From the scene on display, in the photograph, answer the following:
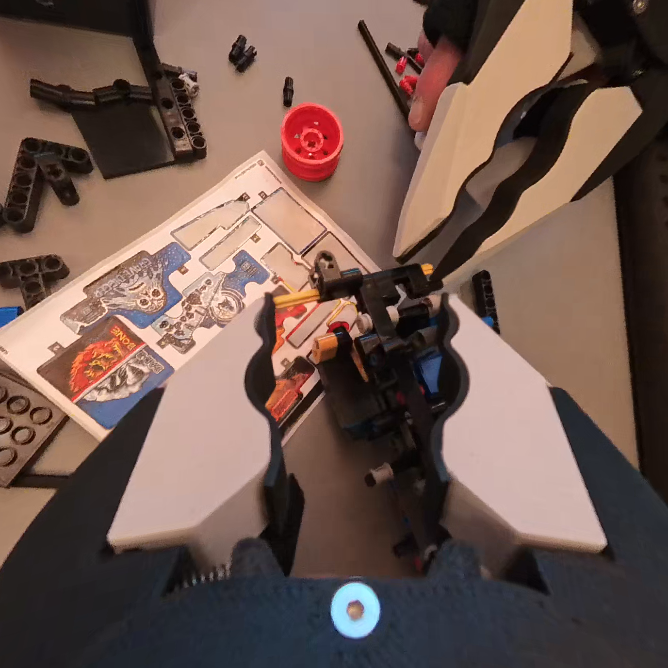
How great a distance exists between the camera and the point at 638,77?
14.1 centimetres

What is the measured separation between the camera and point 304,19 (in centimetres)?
24.1

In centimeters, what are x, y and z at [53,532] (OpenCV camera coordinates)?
(-4.4, 3.1, 6.4)

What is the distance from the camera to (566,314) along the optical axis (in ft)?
0.81

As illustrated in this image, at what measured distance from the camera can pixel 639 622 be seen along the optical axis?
0.158 feet

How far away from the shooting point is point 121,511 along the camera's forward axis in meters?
0.07

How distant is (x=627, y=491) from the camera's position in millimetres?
64

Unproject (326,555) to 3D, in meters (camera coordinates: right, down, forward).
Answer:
(-0.002, 0.095, 0.166)

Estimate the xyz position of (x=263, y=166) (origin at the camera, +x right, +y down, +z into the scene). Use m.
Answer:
(-0.035, -0.086, 0.206)

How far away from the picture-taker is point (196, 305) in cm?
17.8

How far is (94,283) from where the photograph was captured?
0.16 metres

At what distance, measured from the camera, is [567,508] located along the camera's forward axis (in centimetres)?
6.2

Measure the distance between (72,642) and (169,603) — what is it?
1.3 cm
